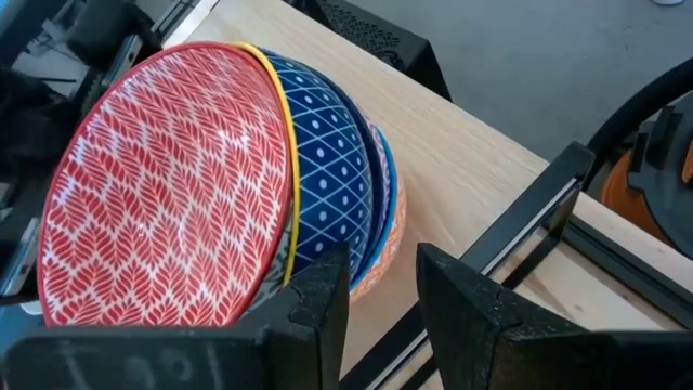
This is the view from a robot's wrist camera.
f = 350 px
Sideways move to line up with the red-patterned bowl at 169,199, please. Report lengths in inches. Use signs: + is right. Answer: -3.6
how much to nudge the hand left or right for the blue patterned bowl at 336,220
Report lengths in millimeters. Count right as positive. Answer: -15
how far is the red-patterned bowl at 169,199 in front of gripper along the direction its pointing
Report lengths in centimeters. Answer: 4.9
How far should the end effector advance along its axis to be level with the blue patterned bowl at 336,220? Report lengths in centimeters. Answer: 0.6
